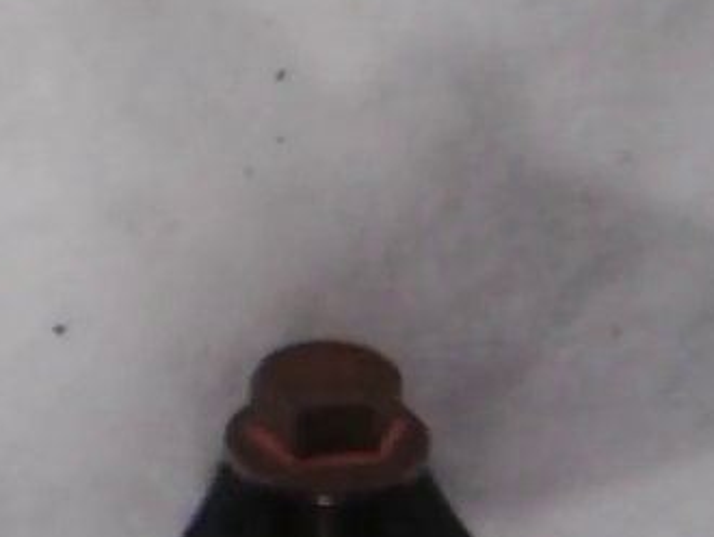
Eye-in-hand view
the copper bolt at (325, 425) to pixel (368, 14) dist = 0.04 m.
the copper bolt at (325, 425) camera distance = 0.10 m.
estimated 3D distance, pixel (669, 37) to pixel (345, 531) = 0.06 m.
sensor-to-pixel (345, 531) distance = 0.10 m.
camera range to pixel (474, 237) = 0.12 m.
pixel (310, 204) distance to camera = 0.11 m.
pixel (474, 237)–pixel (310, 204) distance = 0.02 m.
